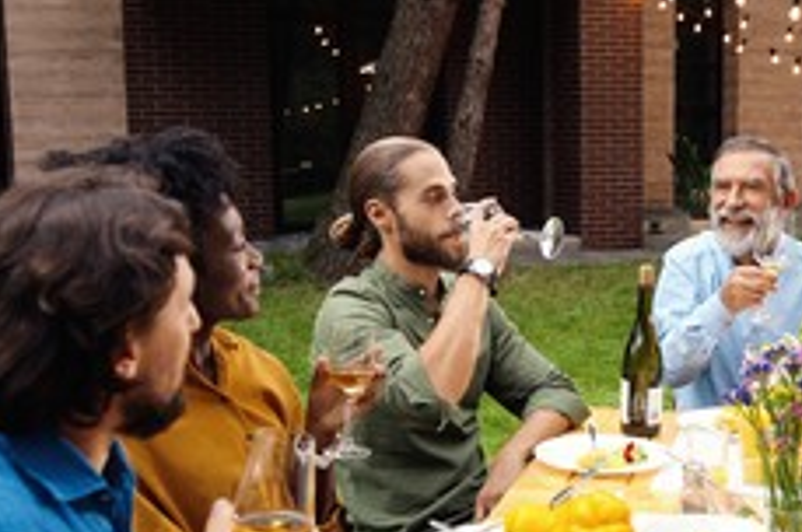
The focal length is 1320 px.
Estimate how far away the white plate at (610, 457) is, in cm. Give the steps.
Edge pixels: (536, 448), (668, 461)
Real size: about 33.5 cm
Size in the image = sqrt((668 - 536)^2 + (461 - 448)^2) = 133 px
Depth = focal length * real size / size in the image = 1320 * 33.5 / 133 = 332.5 cm
